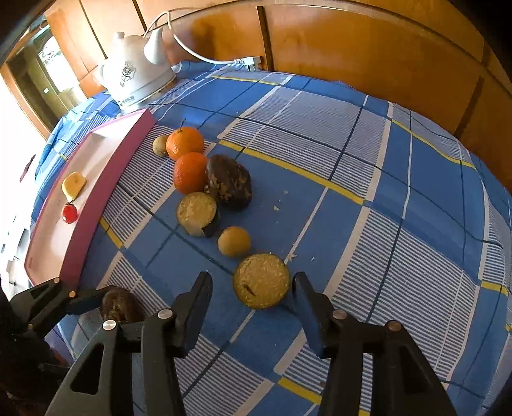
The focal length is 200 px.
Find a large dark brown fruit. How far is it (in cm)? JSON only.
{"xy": [230, 188], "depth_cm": 13.8}
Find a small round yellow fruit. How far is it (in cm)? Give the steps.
Position in the image: (233, 243)
Edges: (217, 241), (250, 241)
Apparent size = 250 − 217 = 33 px
Actual size ≈ 2.3 cm
Depth = focal length × actual size / apparent size = 200 × 2.3 / 33 = 13.9 cm
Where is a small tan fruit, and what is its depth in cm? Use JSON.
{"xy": [159, 145], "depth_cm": 19.5}
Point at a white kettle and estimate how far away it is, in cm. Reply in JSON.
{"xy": [144, 77], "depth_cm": 26.1}
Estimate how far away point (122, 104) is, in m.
0.298
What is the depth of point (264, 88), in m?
0.254
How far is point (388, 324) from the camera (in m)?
0.065
